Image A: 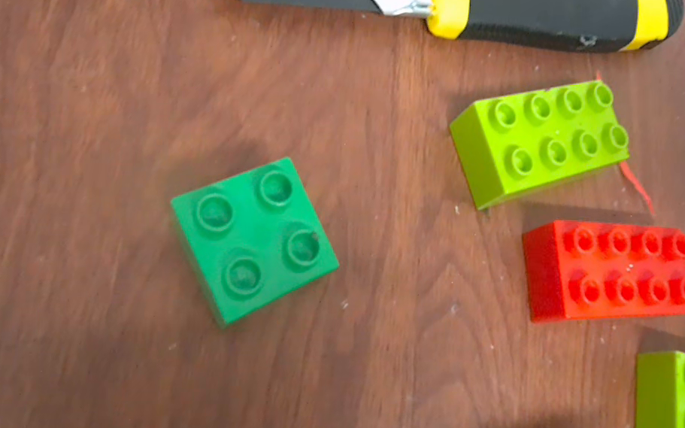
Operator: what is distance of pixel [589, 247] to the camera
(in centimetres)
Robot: 15.9
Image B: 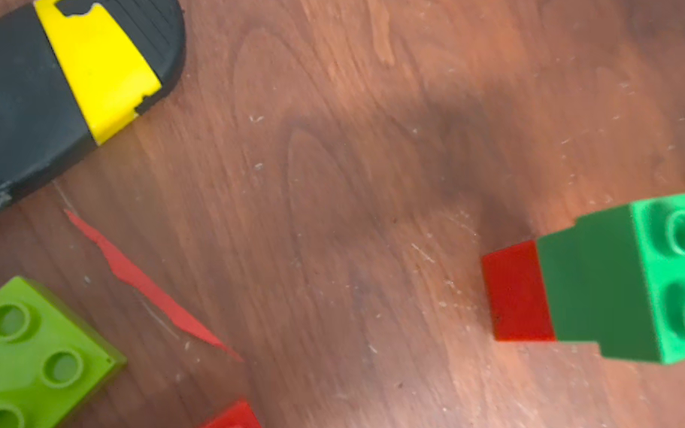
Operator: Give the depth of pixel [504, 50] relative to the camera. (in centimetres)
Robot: 21.0
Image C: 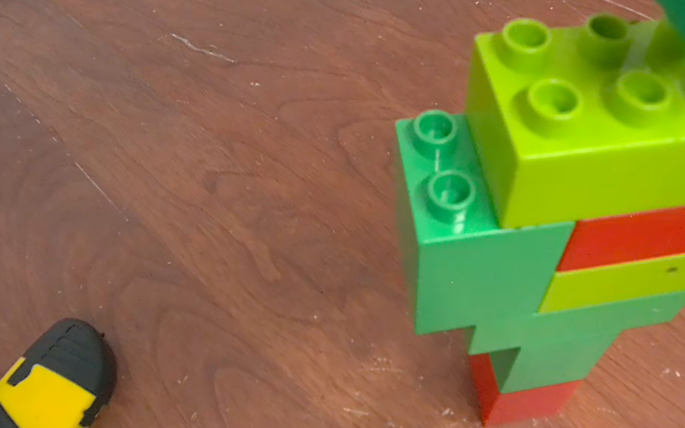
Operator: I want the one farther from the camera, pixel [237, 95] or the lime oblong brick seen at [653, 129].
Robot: pixel [237, 95]
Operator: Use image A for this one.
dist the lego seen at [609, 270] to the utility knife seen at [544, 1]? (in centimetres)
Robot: 10.1
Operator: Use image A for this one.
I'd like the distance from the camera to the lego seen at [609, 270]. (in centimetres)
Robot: 16.3
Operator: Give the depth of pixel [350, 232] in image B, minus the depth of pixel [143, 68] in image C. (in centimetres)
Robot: -16.6
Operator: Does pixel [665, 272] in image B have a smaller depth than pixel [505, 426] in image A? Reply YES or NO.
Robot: YES
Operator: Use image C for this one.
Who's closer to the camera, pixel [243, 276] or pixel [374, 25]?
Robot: pixel [243, 276]
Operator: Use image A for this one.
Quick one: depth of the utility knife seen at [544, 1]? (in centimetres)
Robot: 18.9
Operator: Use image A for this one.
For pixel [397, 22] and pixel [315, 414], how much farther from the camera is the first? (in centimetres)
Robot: 4.0
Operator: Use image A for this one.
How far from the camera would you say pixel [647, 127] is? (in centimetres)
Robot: 21.1
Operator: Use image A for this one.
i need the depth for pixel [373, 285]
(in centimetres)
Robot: 15.9
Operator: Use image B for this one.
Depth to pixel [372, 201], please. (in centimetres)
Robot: 18.5
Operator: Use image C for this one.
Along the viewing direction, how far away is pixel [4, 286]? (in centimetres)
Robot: 26.5
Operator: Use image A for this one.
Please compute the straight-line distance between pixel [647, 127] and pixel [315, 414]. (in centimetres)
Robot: 18.4
